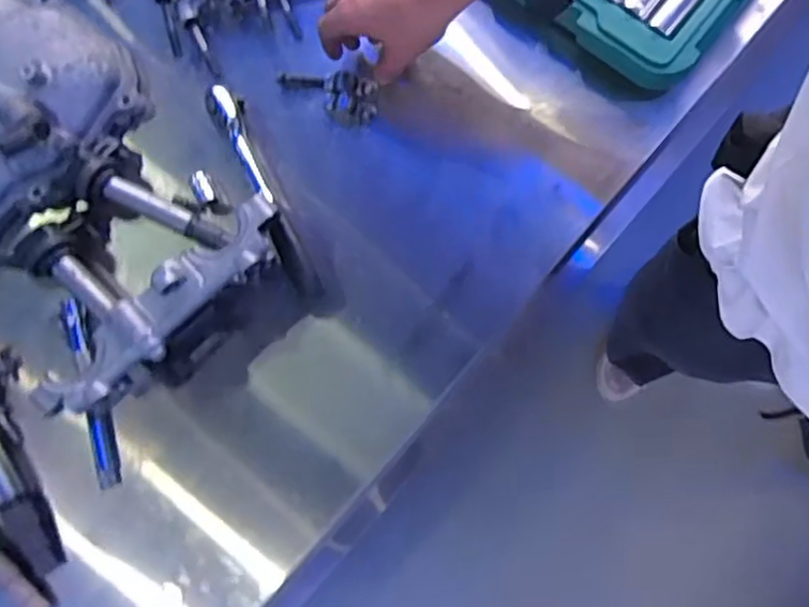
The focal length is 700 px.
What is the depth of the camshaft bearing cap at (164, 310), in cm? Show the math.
Edge pixels: (264, 187), (90, 416)
Real size ≈ 21.3 cm
Size in pixels = √((264 − 90)² + (416 − 187)²) = 288 px
Depth = focal length × real size / size in pixels = 700 × 21.3 / 288 = 51.8 cm
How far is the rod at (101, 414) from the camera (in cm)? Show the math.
Edge pixels: (70, 298), (114, 486)
Real size ≈ 14.5 cm
Size in pixels = √((114 − 70)² + (486 − 298)²) = 193 px
Depth = focal length × real size / size in pixels = 700 × 14.5 / 193 = 52.6 cm
